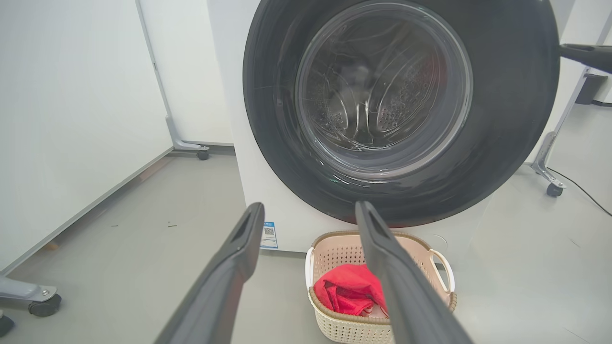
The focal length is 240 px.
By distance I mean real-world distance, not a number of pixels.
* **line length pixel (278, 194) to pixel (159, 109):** 87 cm
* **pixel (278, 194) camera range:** 56 cm
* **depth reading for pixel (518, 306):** 53 cm
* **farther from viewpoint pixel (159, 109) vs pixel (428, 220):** pixel (159, 109)
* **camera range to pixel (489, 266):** 63 cm
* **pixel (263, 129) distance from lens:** 46 cm
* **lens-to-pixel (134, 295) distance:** 57 cm
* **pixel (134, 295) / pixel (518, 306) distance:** 92 cm
